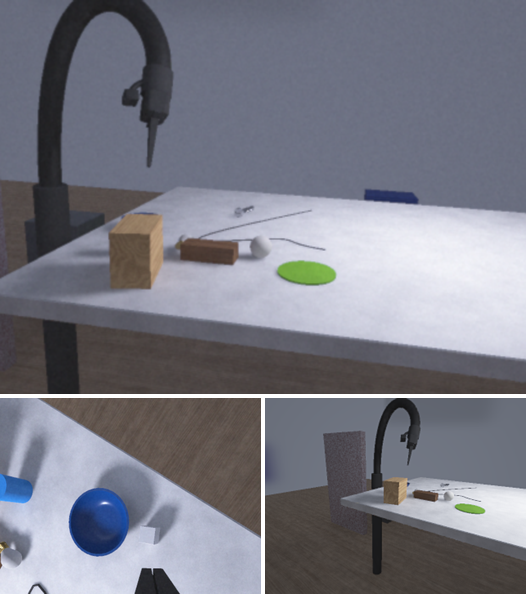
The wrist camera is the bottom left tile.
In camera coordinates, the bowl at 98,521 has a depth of 28.4 cm.
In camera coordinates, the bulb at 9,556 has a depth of 30.7 cm.
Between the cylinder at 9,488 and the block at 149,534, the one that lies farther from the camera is the cylinder.
